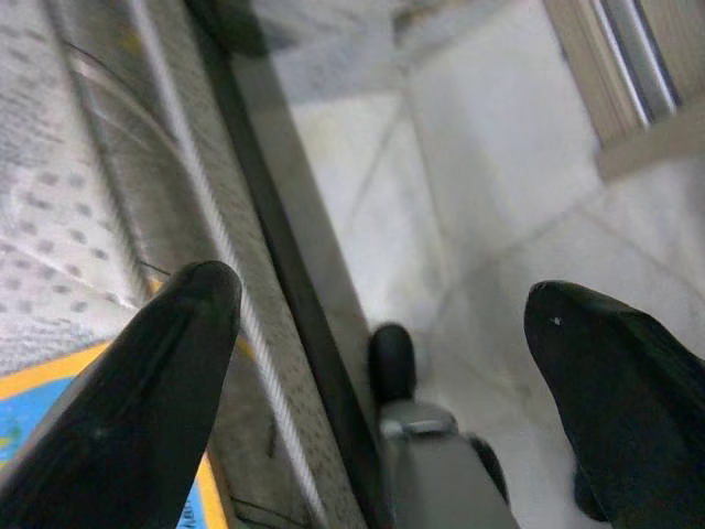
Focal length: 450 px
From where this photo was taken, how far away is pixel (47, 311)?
The distance between the camera and pixel (47, 311) comes out to 0.255 m.

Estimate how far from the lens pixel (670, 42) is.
Looking through the camera, pixel (670, 42) is about 0.555 m away.

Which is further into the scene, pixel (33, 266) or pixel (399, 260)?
Given pixel (33, 266) and pixel (399, 260), the farther one from the lens is pixel (399, 260).

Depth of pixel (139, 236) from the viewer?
Seen from the camera, pixel (139, 236) lies at a depth of 0.264 m.

